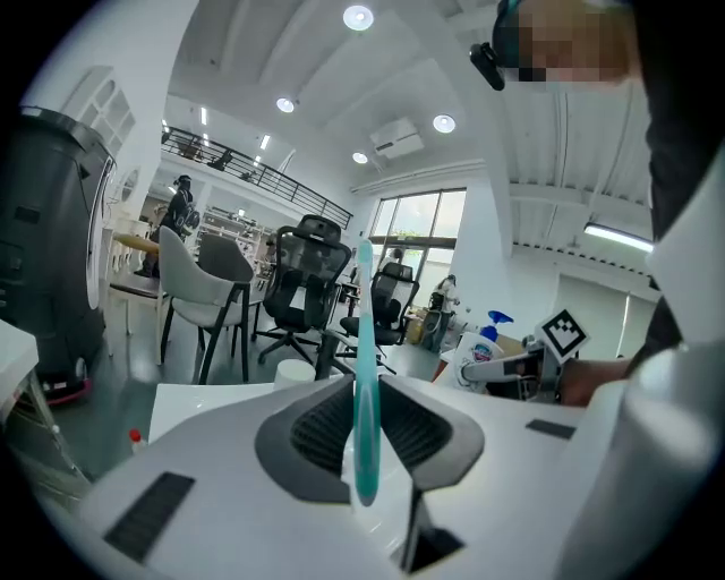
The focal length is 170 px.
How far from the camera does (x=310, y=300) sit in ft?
3.885

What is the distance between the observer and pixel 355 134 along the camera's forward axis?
171.49 inches

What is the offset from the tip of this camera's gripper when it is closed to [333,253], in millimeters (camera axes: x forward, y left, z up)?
(1042, 209, 310)

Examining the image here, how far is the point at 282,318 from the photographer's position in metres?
1.099

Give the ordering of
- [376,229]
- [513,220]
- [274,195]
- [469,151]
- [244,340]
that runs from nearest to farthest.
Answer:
[244,340]
[513,220]
[469,151]
[274,195]
[376,229]

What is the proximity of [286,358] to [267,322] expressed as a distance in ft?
2.578

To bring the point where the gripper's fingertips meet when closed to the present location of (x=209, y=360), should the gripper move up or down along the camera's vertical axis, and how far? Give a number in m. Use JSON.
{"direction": "down", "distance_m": 0.264}

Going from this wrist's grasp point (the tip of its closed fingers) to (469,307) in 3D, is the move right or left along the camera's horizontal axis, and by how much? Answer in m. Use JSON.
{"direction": "right", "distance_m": 2.268}

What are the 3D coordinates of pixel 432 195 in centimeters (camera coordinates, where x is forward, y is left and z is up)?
(477.1, -218.4, 300.0)

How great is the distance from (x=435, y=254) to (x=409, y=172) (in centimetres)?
270.4

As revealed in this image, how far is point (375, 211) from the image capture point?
19.948 ft

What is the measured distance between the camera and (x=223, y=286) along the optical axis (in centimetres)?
59.8

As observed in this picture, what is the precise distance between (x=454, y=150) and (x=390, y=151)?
1.942 metres

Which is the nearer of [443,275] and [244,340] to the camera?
[244,340]

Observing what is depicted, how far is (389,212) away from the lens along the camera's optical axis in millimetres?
5863

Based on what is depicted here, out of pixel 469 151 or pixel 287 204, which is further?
pixel 287 204

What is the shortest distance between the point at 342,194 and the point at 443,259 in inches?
185.34

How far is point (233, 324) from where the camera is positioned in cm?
72.4

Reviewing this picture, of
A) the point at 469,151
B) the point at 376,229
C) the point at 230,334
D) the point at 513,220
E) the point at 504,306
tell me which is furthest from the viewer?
the point at 376,229

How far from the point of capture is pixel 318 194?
5.719 m

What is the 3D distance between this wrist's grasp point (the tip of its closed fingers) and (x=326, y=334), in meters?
0.287

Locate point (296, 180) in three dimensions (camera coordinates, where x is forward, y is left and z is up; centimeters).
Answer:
(521.7, 235.1, 388.7)

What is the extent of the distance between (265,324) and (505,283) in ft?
13.786

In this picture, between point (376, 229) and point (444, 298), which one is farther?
point (376, 229)

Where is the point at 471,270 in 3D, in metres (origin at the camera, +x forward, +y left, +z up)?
(3.427, -2.429, 0.452)

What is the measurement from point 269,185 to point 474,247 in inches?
241.04

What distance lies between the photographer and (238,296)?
94.4 centimetres
